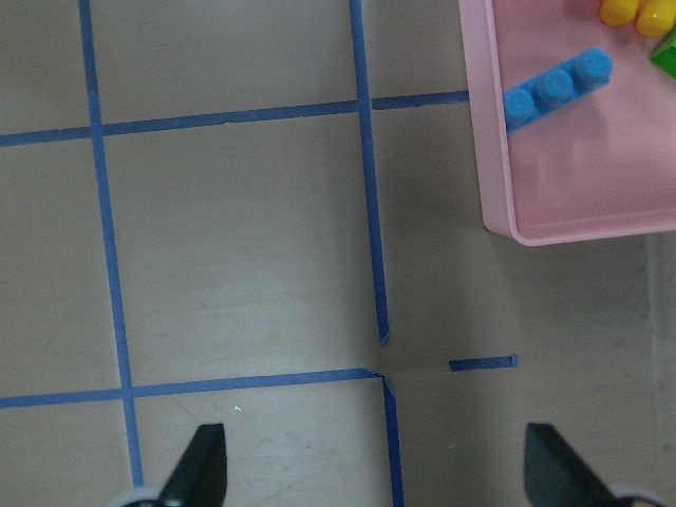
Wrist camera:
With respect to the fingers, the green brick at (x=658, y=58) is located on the right.
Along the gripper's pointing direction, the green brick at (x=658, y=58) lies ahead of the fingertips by 10.9 inches.
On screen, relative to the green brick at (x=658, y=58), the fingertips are lower.
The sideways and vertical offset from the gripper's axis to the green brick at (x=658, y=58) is 10.0 inches to the right and 7.6 inches up.
